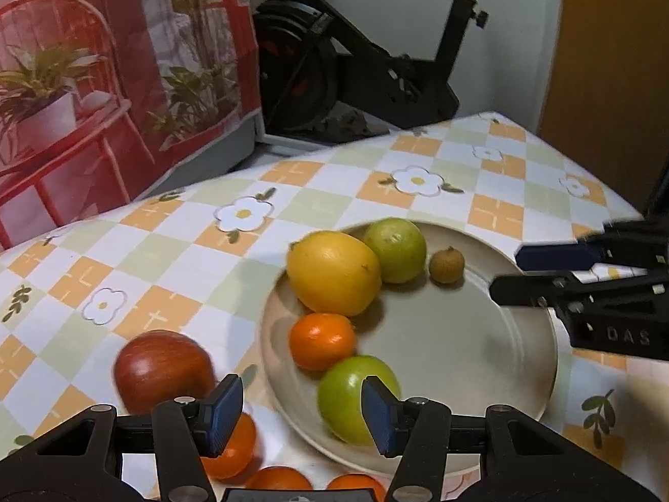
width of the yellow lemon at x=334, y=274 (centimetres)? 6.1 centimetres
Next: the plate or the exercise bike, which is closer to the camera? the plate
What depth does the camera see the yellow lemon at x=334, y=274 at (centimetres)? 22.7 centimetres
